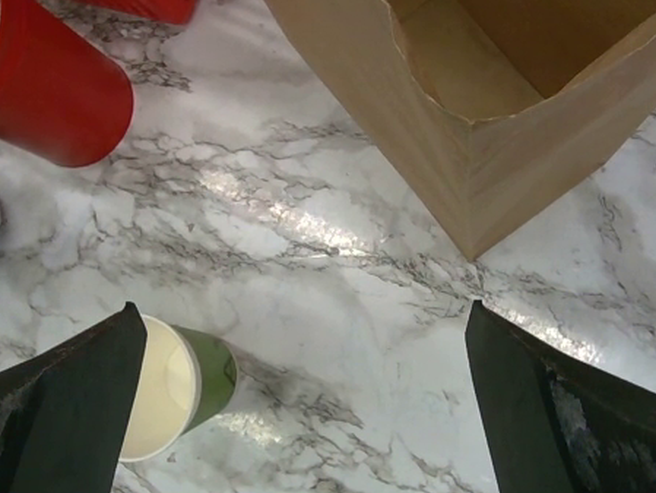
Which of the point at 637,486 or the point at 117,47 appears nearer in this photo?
the point at 637,486

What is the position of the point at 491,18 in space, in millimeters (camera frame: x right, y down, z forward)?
(117, -164, 411)

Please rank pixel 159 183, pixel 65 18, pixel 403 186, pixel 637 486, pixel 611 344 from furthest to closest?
1. pixel 65 18
2. pixel 159 183
3. pixel 403 186
4. pixel 611 344
5. pixel 637 486

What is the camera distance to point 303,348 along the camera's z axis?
0.438 metres

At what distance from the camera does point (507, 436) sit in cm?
11.8

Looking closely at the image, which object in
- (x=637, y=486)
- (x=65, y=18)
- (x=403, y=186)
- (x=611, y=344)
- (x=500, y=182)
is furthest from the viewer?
(x=65, y=18)

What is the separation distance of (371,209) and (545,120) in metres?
0.295

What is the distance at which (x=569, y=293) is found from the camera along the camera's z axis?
40.3 cm

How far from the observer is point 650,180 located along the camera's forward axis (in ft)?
1.317

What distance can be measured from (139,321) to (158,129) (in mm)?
381

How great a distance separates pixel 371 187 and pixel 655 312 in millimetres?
217

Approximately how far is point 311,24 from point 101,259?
0.309 m

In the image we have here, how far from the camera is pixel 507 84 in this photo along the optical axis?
1.419 feet

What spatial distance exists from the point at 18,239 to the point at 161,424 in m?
0.229

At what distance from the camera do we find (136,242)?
483mm

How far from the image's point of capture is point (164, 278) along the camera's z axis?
472mm

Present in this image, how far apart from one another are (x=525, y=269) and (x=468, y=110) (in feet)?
0.418

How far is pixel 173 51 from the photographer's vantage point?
502mm

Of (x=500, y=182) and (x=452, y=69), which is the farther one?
(x=452, y=69)

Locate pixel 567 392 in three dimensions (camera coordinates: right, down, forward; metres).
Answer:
(0.038, 0.023, 0.090)

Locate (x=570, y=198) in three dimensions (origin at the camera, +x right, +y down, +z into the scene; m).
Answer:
(0.174, -0.035, 0.411)

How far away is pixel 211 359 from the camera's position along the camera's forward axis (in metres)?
0.384

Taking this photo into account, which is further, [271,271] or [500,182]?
[271,271]
